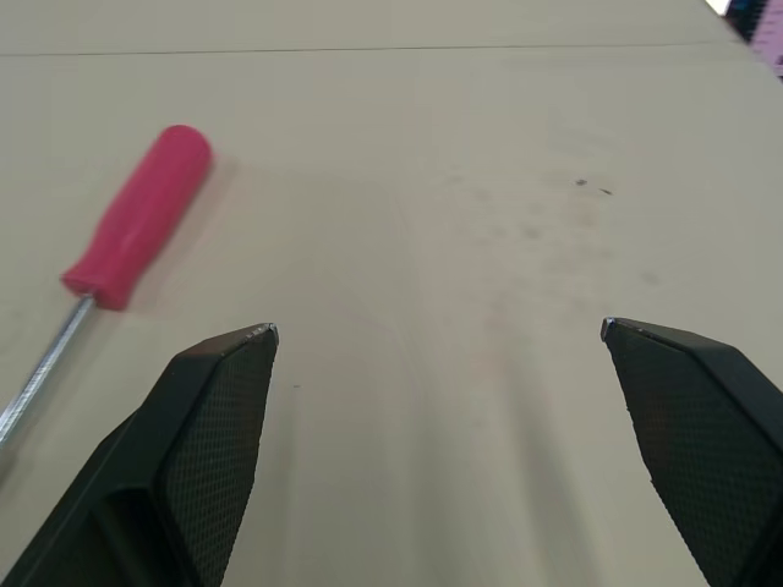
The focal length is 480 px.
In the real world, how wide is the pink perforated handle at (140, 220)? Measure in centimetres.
2.4 centimetres.
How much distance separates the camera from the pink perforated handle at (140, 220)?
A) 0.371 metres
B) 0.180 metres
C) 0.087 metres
B
